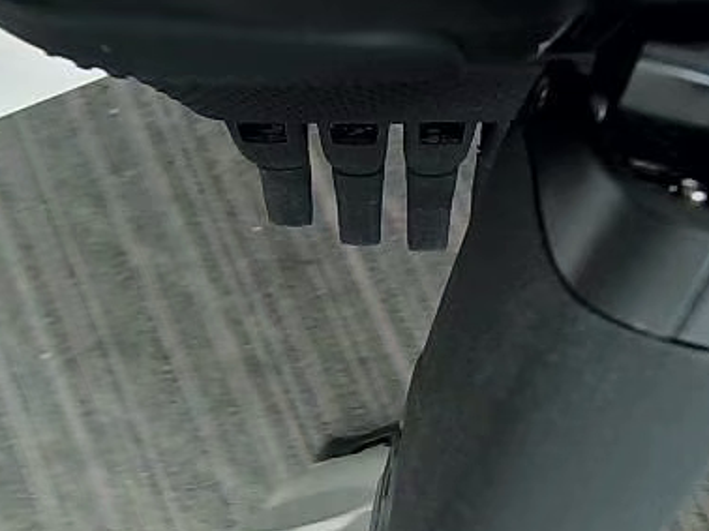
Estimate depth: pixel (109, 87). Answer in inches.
23.2 inches
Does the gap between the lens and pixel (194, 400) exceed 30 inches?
nope
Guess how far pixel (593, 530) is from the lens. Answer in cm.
7.1 centimetres
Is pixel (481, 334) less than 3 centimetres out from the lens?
nope
